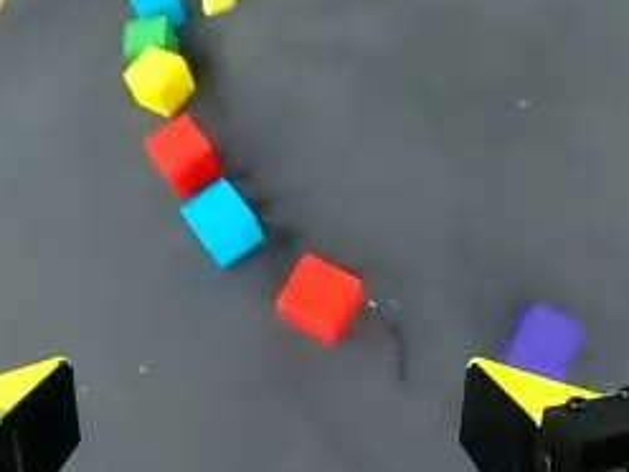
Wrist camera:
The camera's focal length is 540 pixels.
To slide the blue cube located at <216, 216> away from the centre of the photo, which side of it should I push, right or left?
Right.
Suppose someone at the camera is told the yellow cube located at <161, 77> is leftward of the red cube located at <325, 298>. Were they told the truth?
Yes.
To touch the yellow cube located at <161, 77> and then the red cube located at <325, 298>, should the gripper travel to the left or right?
Right.
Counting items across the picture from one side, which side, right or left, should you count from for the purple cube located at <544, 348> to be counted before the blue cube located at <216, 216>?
Right.
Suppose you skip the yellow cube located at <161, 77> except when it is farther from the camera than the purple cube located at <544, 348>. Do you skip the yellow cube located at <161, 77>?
No.
